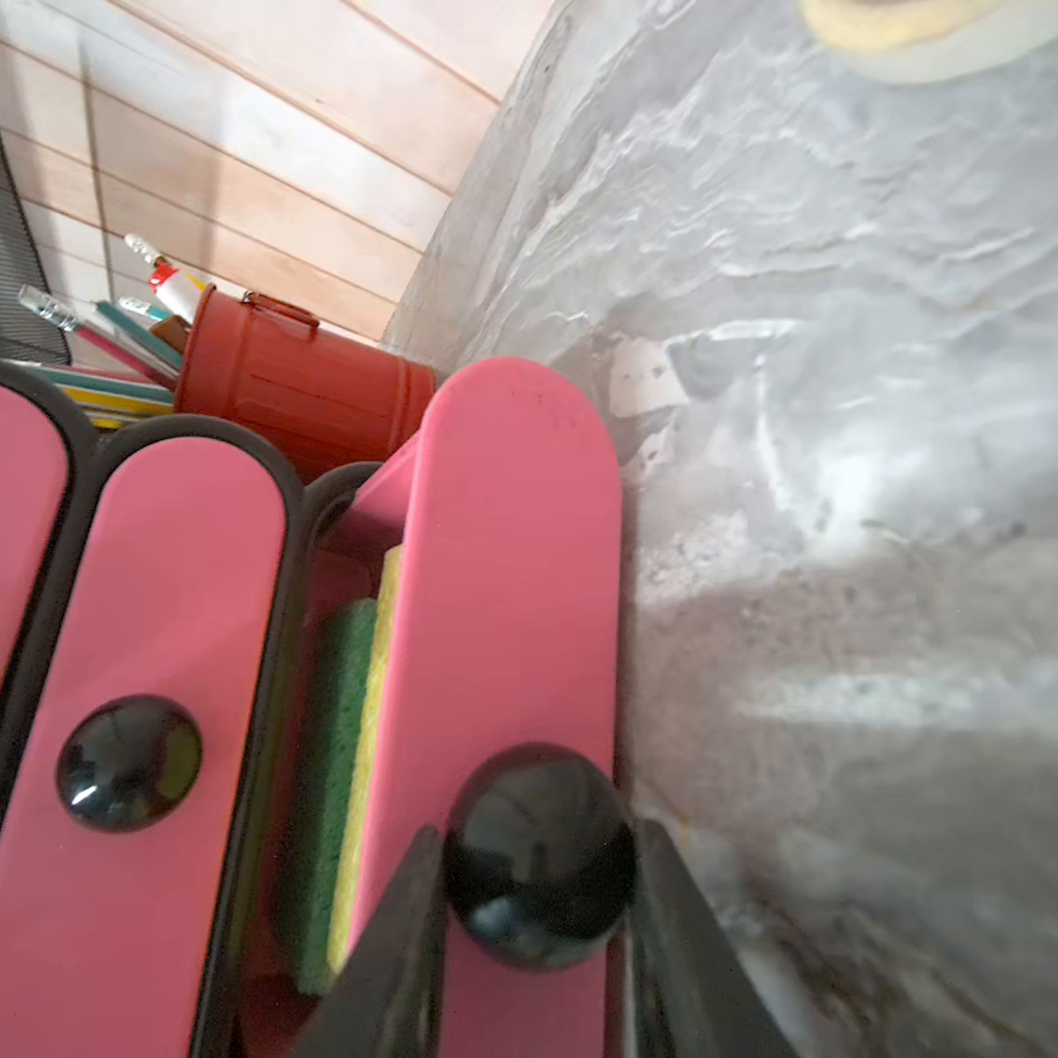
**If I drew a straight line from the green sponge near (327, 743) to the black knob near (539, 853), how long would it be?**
~126 mm

